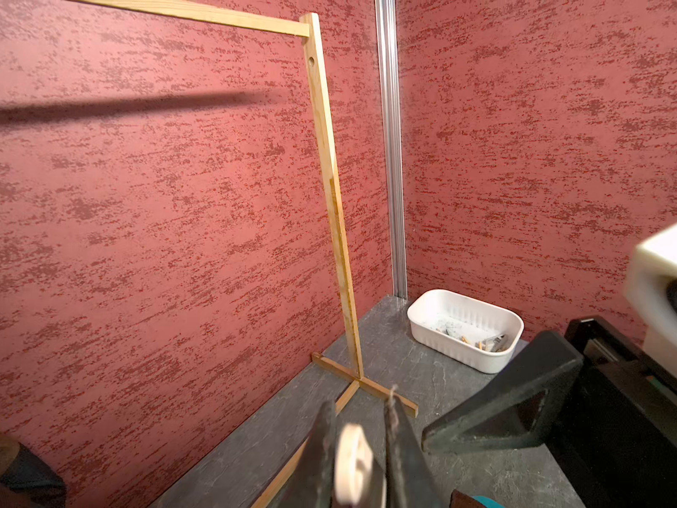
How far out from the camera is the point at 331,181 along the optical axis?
43.3 centimetres

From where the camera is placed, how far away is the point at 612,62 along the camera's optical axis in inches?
17.08

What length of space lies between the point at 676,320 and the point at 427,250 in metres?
0.754

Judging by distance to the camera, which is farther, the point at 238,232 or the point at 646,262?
the point at 238,232

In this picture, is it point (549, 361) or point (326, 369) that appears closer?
point (549, 361)

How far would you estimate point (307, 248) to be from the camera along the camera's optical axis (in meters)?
0.628

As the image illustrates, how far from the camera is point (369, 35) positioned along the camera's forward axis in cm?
64.9

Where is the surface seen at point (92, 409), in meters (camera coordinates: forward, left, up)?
(0.414, 0.332, -0.199)

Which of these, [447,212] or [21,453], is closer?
[21,453]

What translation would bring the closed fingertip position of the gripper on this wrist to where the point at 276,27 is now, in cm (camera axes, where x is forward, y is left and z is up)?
(22.6, 7.5, 28.6)

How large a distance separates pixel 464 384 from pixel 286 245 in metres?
0.456

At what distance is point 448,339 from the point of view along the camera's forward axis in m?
0.615

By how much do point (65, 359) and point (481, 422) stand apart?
48.3 cm

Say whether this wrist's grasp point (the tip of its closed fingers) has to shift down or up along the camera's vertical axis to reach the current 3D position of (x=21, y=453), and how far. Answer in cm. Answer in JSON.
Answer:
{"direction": "down", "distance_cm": 16.5}

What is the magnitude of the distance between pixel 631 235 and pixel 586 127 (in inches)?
8.04

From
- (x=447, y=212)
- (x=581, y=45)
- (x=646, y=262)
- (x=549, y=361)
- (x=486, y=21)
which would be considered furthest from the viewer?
(x=447, y=212)

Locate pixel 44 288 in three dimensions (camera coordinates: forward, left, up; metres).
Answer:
(0.356, 0.339, -0.037)

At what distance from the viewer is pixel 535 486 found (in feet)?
1.327

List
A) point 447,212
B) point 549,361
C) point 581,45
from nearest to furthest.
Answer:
point 549,361
point 581,45
point 447,212

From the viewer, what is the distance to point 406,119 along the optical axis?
72.6cm

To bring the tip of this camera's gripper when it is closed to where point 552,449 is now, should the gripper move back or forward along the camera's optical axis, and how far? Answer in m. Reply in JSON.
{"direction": "forward", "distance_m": 0.052}

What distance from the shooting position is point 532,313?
0.665 metres

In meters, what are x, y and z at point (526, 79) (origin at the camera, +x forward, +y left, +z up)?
(0.523, -0.364, 0.315)

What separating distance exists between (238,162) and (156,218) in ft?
0.478

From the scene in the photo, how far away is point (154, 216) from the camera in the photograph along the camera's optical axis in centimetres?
41.7

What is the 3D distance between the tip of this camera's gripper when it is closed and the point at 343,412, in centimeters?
52.9

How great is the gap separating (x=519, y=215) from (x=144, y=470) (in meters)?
0.832
